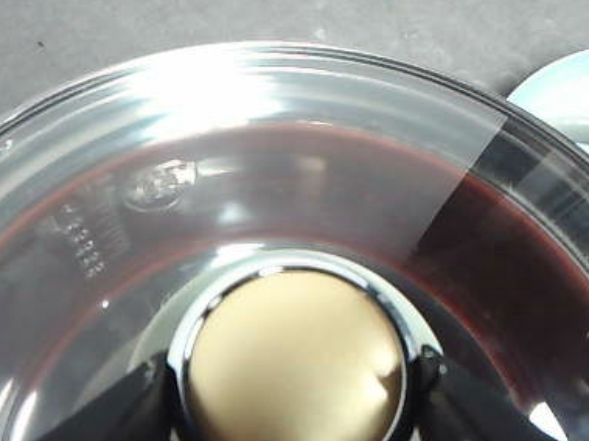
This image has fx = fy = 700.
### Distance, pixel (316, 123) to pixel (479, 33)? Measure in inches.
8.8 in

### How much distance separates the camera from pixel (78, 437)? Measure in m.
0.095 m

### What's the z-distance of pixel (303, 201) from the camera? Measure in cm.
23.2 cm

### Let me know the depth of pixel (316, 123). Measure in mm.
222 mm

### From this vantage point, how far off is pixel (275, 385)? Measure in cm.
11.4 cm

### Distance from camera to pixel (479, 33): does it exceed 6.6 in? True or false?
true

